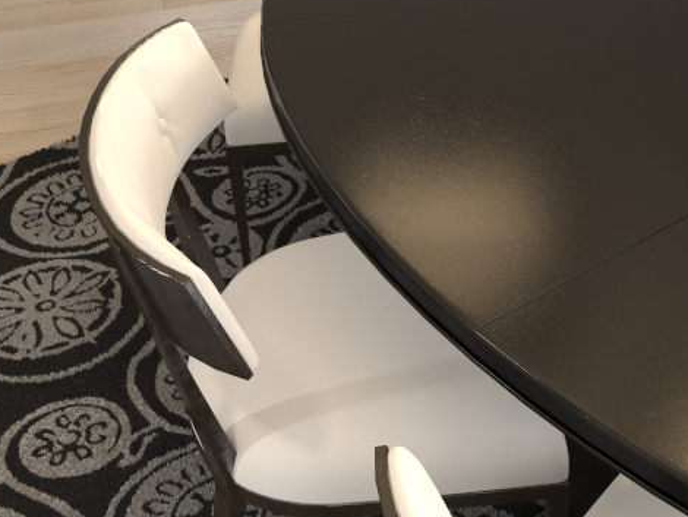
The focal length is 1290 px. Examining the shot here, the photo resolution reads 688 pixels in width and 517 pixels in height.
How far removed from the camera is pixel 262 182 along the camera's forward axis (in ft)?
9.87

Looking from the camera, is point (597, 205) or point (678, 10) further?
point (678, 10)

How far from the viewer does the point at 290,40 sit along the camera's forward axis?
6.49ft

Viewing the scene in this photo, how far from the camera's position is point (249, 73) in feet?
8.40

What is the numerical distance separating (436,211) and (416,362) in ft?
1.09

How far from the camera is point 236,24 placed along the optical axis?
362 centimetres

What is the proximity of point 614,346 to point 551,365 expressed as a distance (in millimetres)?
77

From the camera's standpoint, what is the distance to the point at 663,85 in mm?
1823

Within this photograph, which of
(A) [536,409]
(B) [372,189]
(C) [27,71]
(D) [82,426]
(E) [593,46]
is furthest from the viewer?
(C) [27,71]

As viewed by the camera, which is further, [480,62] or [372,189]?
[480,62]

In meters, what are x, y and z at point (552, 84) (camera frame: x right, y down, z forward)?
(0.30, -0.25, 1.84)

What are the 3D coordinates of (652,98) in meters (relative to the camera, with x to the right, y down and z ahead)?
(0.43, -0.22, 1.80)

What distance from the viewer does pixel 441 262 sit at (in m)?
1.54

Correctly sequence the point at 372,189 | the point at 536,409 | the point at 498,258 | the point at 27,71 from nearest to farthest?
the point at 536,409 → the point at 498,258 → the point at 372,189 → the point at 27,71

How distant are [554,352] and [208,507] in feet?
3.35

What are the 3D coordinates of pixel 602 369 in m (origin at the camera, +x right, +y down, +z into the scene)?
(0.28, 0.12, 1.38)

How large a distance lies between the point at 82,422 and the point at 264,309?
59cm

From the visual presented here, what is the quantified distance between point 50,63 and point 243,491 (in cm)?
193

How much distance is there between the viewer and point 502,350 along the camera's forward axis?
4.65ft

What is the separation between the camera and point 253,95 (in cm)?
251

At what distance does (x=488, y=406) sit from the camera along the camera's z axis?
1809mm

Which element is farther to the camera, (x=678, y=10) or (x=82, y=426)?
(x=82, y=426)

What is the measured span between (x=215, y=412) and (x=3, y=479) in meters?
0.62
